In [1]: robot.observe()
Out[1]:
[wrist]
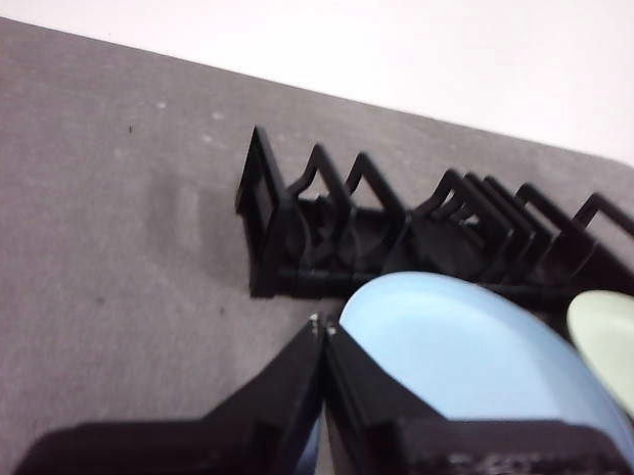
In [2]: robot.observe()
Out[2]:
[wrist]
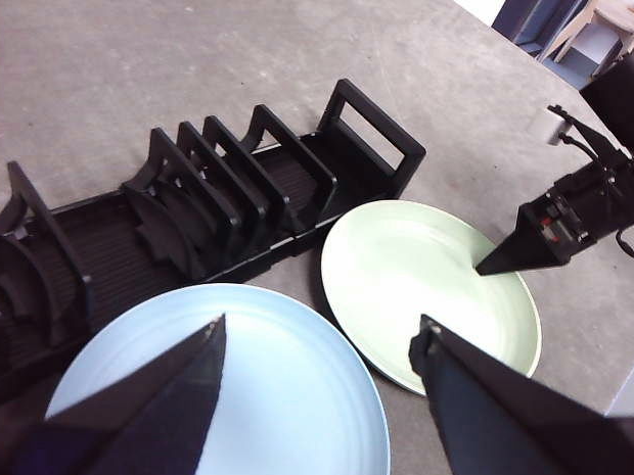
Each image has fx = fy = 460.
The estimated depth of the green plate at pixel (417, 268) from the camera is 44.2 cm.
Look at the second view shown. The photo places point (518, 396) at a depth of 7.4 cm.
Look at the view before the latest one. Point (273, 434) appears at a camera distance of 6.8 cm.
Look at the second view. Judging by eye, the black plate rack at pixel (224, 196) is 34.7 cm from the camera.
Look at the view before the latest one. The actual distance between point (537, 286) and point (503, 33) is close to 59.1 cm.
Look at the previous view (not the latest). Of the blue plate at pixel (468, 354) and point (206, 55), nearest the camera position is the blue plate at pixel (468, 354).
